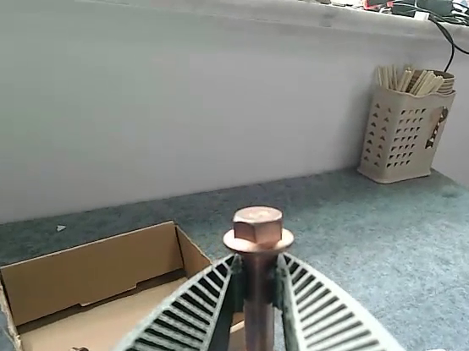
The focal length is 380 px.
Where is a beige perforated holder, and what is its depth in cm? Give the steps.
Location: (405, 124)
Opposite edges: (395, 181), (414, 95)
Apparent size = sqrt((414 - 395)^2 + (181 - 95)^2) = 88 px
Physical size ≈ 15.5 cm
Depth = focal length * physical size / apparent size = 380 * 15.5 / 88 = 66.9 cm
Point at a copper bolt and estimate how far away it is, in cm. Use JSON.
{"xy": [258, 237], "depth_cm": 11.0}
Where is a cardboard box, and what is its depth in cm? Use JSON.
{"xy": [80, 296], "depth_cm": 33.6}
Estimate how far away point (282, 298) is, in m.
0.110
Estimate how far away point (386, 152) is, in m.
0.656
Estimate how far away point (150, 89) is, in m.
0.466
